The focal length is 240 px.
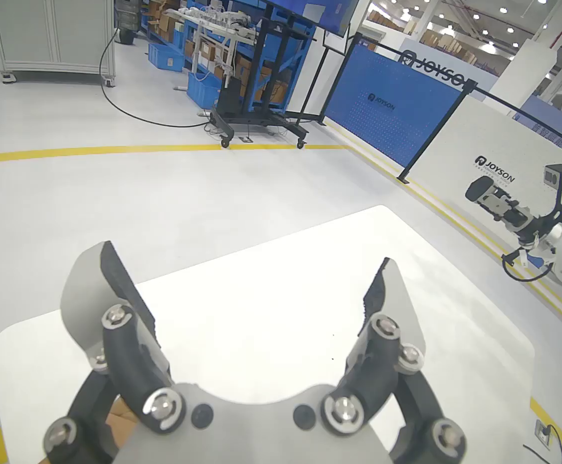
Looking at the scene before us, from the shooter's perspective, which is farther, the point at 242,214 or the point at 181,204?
the point at 242,214

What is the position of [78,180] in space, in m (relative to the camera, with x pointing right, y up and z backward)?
(-1.117, 0.292, -1.202)

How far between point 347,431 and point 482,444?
0.555 metres

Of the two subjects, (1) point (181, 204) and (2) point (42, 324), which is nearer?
(2) point (42, 324)

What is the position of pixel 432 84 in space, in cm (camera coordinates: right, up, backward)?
(164.5, 159.8, -273.4)

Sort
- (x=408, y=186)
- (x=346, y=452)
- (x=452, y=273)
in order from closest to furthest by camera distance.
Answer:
(x=346, y=452), (x=452, y=273), (x=408, y=186)

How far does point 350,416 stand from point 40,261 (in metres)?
1.241

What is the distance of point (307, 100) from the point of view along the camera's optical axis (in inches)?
128.00

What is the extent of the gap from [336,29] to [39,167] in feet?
8.508

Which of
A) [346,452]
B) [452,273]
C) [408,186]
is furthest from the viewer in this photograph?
[408,186]

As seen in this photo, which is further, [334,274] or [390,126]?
[390,126]

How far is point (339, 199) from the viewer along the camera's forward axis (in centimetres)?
219.1

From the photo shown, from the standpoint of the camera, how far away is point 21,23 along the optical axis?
56.53 inches

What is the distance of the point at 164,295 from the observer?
32.4 cm

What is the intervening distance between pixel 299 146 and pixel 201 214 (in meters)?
1.727

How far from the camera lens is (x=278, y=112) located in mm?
3000

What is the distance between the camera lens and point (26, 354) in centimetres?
21.1

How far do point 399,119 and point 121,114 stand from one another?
301.4cm

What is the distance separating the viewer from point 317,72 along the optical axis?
9.885 feet

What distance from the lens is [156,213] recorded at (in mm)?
1245

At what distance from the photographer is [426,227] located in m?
2.485

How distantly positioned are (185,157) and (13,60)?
5.178 ft

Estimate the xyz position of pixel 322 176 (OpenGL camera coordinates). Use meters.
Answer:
(0.397, 0.542, -2.418)
